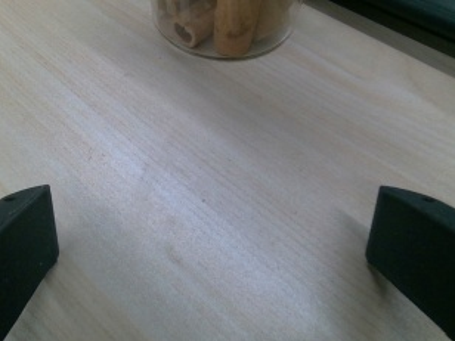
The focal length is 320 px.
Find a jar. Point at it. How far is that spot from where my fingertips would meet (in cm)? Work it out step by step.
Where the fingertips would meet: at (208, 195), depth ≈ 11.2 cm
Jar: at (219, 28), depth ≈ 12.1 cm
Forward = object depth - fingertip depth = 12.1 - 11.2 = 0.9 cm
Right of the fingertips ≈ 0.5 cm
Down from the fingertips ≈ -6.2 cm
Straight-line distance = √(forward² + right² + down²) = √(0.9² + 0.5² + (-6.2)²) = 6.3 cm
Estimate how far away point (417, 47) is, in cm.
13.6
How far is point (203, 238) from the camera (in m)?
0.099
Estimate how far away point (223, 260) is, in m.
0.096
